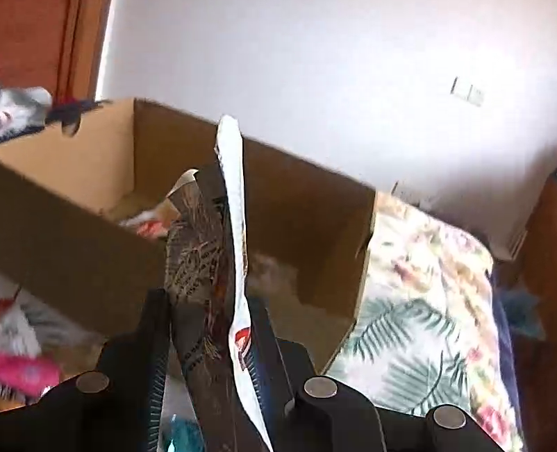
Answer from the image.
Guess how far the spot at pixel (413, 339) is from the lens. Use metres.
Roughly 0.456 metres
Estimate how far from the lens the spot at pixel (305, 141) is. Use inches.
Roughly 86.6 inches
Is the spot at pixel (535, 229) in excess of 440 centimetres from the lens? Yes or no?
No
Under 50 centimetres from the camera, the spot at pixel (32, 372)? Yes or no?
Yes
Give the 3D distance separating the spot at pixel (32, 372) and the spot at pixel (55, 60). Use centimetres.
Roughly 124.0 centimetres
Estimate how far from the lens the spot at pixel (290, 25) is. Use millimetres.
Roughly 1942 millimetres
